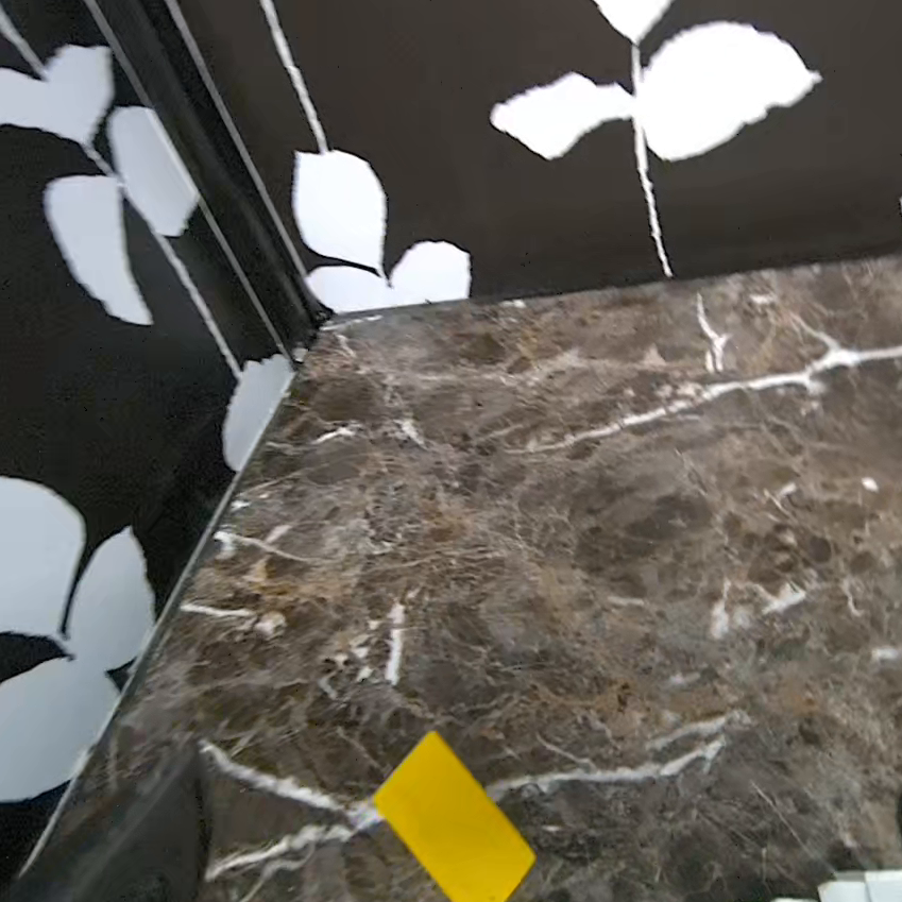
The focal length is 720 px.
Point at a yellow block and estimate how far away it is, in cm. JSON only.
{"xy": [465, 841], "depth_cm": 24.9}
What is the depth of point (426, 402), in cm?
45.3
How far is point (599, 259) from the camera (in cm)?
52.0
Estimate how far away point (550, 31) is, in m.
0.430
